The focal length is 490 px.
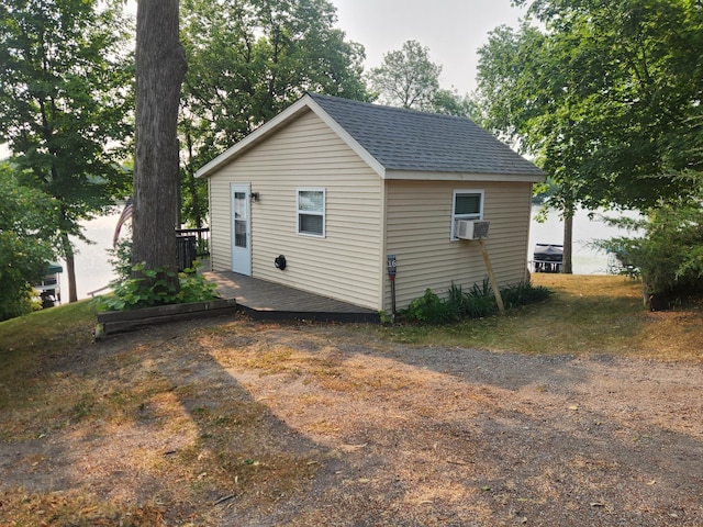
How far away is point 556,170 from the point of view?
13.8 m

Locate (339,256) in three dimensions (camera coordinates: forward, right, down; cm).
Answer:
(918, -22, -13)

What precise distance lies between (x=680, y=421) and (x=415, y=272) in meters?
5.28

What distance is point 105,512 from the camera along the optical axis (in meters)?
2.88

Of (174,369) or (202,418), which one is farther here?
(174,369)

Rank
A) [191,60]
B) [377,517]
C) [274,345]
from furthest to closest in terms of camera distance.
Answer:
[191,60], [274,345], [377,517]

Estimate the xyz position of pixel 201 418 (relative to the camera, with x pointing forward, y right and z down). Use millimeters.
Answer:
(4324, -1319, 1367)

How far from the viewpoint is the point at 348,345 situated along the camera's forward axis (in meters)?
6.92

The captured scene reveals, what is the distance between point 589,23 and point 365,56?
1477 centimetres

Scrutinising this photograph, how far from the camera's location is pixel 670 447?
3570 mm

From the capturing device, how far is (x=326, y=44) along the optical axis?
22.1m

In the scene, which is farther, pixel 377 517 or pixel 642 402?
pixel 642 402

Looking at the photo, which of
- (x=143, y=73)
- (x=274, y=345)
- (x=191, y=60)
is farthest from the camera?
(x=191, y=60)

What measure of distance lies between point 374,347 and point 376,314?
5.24ft

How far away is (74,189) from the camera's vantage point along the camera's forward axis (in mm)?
15367

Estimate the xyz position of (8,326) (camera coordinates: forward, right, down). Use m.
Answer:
(10.38, -7.25, 1.33)

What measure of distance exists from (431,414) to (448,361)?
6.43 ft

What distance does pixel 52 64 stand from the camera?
15023 mm

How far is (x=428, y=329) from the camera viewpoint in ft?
27.0

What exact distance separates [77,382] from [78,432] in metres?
1.71

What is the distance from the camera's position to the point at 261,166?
10.8 metres

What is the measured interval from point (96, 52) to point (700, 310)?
1763 centimetres

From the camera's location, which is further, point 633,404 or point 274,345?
point 274,345
